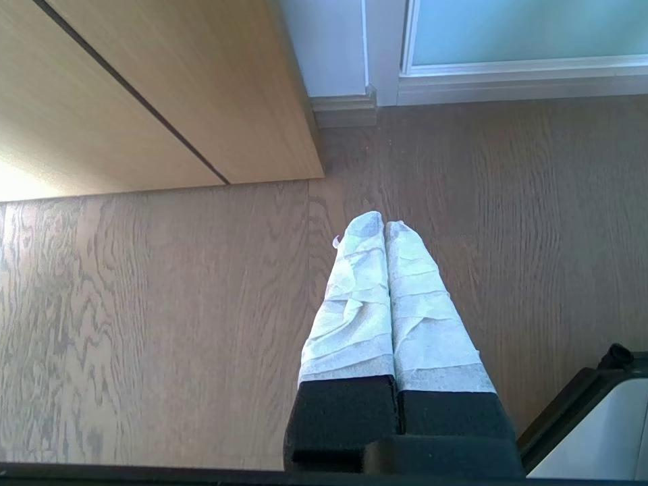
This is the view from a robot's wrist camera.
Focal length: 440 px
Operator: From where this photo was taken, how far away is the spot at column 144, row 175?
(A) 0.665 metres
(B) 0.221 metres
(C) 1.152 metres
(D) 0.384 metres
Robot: A
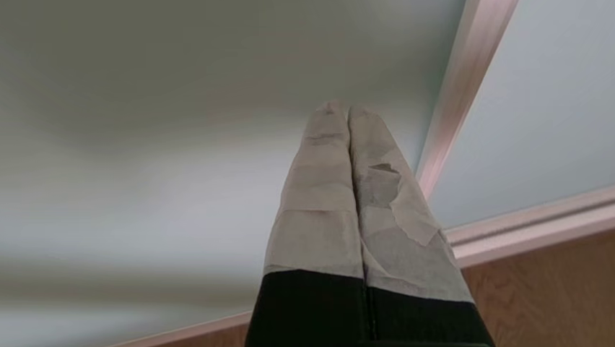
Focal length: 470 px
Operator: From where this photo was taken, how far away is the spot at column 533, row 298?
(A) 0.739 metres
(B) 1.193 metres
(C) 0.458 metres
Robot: A
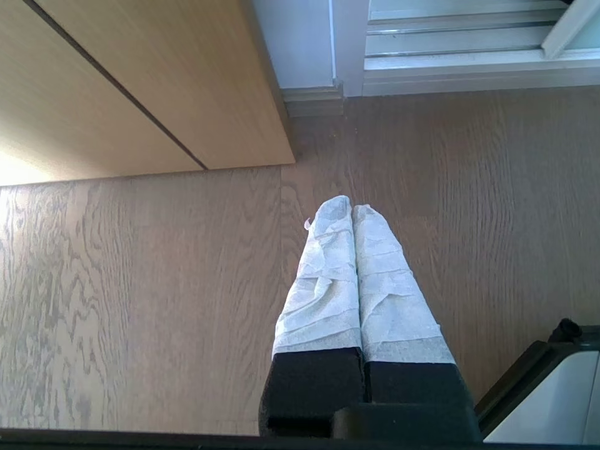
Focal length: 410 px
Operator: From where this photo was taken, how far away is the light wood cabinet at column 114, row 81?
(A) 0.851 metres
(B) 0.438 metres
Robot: B
